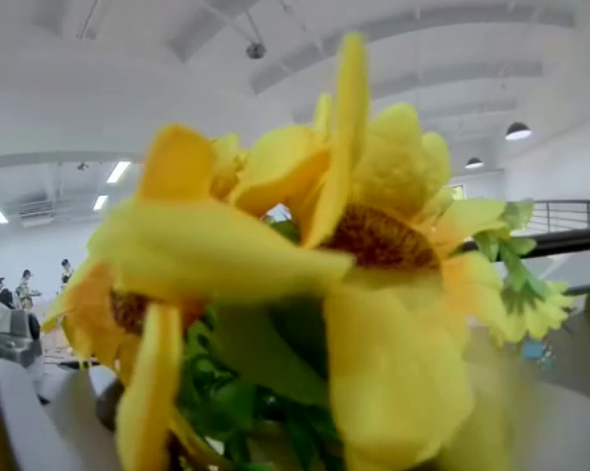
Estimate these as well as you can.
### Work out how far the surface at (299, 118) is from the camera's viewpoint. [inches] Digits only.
164.0

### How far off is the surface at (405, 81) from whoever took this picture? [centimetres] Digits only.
311.9

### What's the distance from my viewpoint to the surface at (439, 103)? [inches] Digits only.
136.9

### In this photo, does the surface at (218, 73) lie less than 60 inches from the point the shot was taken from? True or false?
False.

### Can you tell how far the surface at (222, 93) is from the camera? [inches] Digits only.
100.9

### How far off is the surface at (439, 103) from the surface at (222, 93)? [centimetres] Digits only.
442.4

